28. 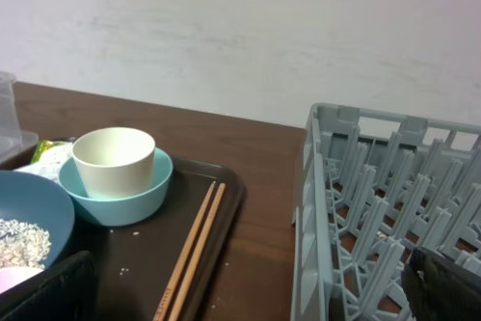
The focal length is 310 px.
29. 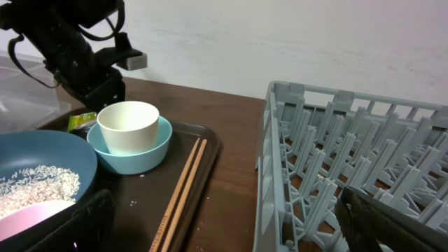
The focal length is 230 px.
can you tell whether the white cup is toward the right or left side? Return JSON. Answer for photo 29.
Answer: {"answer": "left"}
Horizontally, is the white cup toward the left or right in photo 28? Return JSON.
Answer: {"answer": "left"}
